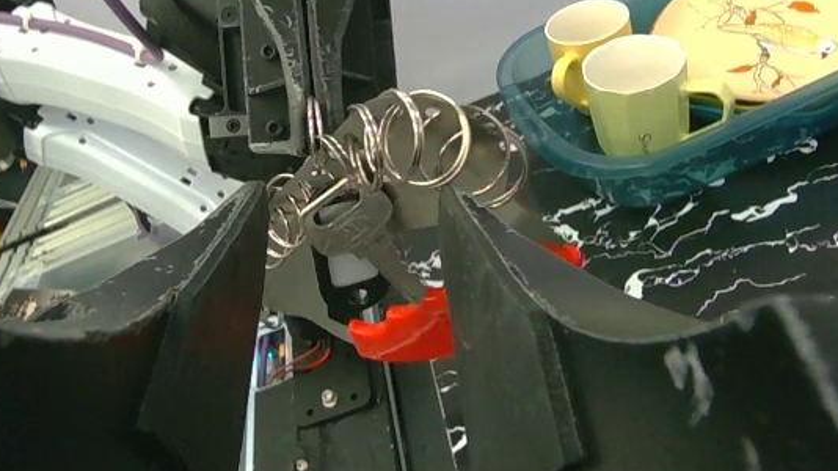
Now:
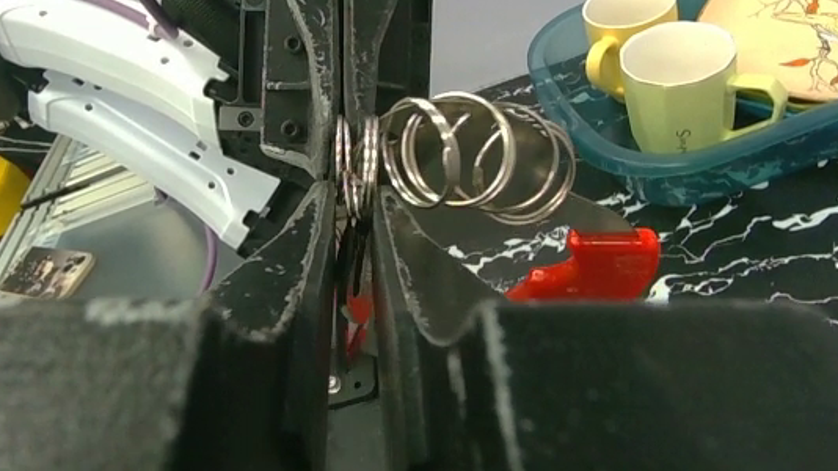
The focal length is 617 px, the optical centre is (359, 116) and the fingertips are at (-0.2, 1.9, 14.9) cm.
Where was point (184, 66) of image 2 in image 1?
[170, 88]
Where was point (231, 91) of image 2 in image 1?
[216, 107]
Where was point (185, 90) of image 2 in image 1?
[173, 110]
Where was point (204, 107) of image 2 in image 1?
[191, 124]
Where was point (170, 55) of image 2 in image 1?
[156, 79]
